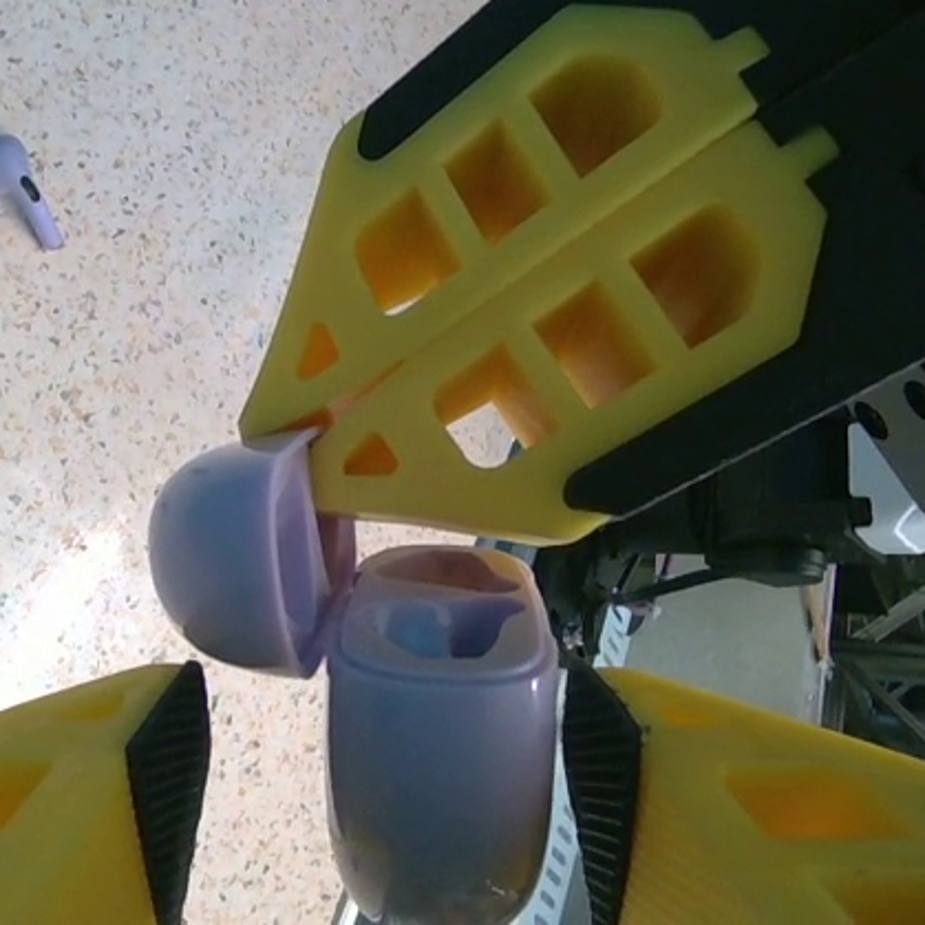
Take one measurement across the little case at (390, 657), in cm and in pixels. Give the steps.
Real span ≈ 5.1 cm
Endpoints: (251, 443), (535, 879)
Span in the image = sqrt((535 - 251)^2 + (879 - 443)^2) = 520 px
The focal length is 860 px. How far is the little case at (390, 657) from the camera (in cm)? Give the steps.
Depth = focal length * real span / span in the image = 860 * 5.1 / 520 = 8.4 cm
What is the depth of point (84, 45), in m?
0.263
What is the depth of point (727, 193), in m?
0.077
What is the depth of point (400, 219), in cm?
9.3
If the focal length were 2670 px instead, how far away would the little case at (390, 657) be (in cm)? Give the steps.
Depth = focal length * real span / span in the image = 2670 * 5.1 / 520 = 26.2 cm
